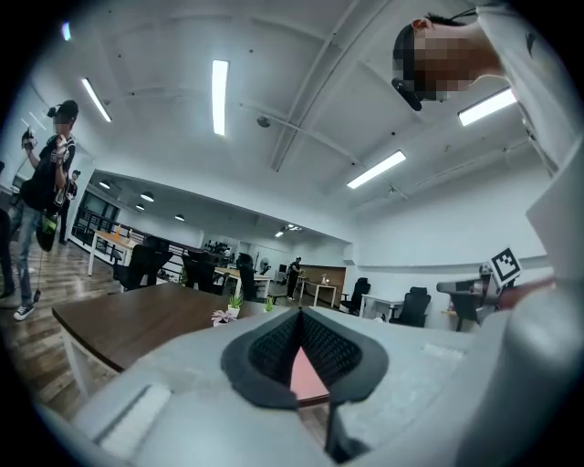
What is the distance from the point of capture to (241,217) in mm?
4525

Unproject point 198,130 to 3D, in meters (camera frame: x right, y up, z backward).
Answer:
(-2.235, 2.464, -2.303)

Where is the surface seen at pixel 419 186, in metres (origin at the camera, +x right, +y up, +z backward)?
(2.555, 1.044, -2.152)

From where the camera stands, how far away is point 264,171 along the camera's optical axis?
305.9 cm

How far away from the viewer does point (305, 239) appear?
17.663ft

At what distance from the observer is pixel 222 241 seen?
4364 millimetres

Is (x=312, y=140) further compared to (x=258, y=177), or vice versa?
(x=258, y=177)

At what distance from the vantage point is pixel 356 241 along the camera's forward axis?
3.733 metres

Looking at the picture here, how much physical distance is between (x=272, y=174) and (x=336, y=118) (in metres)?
1.886

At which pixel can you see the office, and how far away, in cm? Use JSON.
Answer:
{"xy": [301, 205], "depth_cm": 333.7}

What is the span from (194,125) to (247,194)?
2.108m

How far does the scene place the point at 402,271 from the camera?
2375mm

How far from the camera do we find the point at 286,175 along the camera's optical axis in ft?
10.717

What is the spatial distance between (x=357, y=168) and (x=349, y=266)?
2.637m

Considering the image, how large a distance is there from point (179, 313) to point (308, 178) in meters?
3.603

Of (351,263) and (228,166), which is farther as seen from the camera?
(351,263)

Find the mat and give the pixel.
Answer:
(307, 376)

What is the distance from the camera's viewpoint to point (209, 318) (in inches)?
18.61

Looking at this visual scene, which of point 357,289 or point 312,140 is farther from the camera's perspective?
point 357,289
